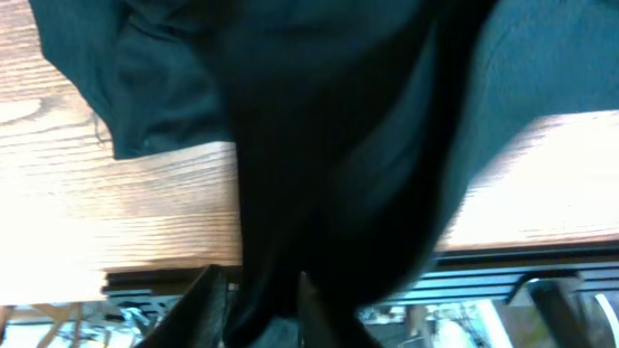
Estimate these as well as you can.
how far in front of the tool tip is the cloth near (371, 63), along the approach
Report lengths in meters. About 0.114 m
Sideways, where's the cloth near (371, 63) compared to the fingertips in meters? Right by 0.054 m
by how far is the cloth near (371, 63) above or below the gripper axis in the wrist cam image
Report lengths in meters. Up by 0.033 m
